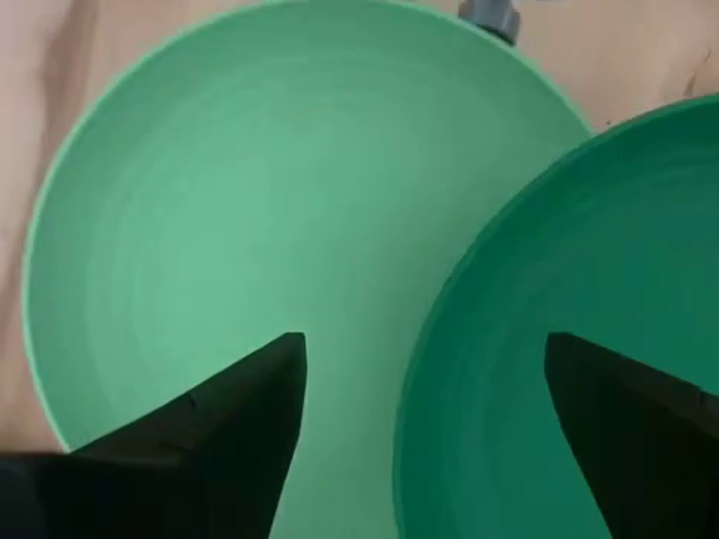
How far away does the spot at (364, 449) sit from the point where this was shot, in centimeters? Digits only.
24.0
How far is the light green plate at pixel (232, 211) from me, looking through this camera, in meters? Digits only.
0.229
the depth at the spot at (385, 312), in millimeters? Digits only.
234
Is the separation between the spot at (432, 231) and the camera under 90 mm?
no
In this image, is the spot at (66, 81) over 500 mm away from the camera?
no
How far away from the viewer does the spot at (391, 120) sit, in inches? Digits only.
8.9
